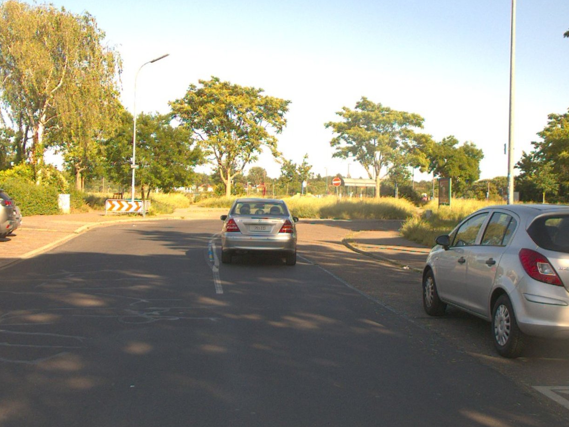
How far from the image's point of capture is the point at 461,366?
275 inches

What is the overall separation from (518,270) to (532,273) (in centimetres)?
18

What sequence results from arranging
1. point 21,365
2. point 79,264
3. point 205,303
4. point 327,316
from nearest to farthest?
point 21,365
point 327,316
point 205,303
point 79,264

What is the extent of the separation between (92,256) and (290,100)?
181 ft

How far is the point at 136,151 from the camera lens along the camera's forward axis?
158ft

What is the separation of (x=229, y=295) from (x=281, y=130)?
62918 millimetres

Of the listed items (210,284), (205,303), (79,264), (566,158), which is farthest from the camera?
(566,158)

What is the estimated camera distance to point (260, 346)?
7574mm

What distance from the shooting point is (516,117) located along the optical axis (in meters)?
18.8

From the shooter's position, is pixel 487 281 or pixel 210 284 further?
pixel 210 284

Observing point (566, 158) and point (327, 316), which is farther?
point (566, 158)

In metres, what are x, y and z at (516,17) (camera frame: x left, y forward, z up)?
(-5.81, 18.86, 4.67)

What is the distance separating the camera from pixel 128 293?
1143 centimetres

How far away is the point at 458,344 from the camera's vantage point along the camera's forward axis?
26.5 feet

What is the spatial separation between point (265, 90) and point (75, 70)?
3497 cm

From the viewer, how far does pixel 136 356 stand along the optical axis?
7.00m

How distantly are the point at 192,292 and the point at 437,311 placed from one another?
12.5 ft

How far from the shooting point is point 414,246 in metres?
23.2

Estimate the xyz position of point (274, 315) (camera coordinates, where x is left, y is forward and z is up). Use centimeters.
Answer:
(13, 971, -125)

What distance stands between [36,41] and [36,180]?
989 cm

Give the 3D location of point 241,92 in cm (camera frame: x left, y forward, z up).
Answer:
(426, 7403, 1148)

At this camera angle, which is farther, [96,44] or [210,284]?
[96,44]

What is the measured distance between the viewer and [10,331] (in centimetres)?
830
